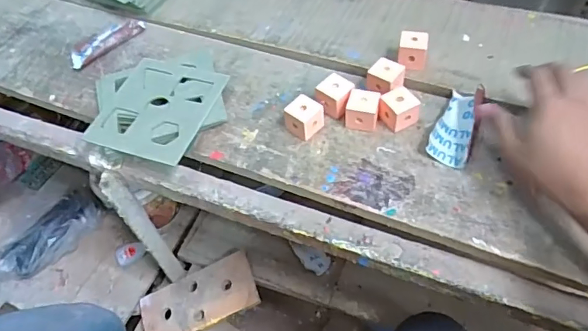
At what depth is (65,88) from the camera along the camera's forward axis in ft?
1.964

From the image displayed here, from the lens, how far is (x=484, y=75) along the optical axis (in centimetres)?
54.4

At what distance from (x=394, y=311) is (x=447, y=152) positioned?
0.993 feet

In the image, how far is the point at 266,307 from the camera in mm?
1073

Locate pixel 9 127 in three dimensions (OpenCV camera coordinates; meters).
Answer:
(-0.365, -0.049, 0.601)

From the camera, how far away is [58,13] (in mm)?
694

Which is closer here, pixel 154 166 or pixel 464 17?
pixel 154 166

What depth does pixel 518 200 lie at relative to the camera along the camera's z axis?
445mm

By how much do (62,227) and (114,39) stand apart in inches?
14.57

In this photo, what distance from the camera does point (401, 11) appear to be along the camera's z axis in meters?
0.636

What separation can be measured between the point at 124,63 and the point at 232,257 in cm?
34.6

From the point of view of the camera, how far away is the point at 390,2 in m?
0.649

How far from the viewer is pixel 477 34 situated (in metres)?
0.593

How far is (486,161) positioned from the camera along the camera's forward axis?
0.473 metres

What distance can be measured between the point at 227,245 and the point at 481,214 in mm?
460

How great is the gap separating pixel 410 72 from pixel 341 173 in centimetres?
15.9

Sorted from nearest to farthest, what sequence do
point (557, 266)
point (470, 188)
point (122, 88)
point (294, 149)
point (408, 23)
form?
point (557, 266)
point (470, 188)
point (294, 149)
point (122, 88)
point (408, 23)

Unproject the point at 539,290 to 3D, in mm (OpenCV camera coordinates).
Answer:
(221, 113, 422)

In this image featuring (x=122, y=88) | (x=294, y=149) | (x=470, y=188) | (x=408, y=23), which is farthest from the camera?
(x=408, y=23)

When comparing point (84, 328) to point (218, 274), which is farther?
point (218, 274)

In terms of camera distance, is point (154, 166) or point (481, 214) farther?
point (154, 166)

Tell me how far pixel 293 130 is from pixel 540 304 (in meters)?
0.288

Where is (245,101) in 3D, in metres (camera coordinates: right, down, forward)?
(-0.057, -0.076, 0.557)
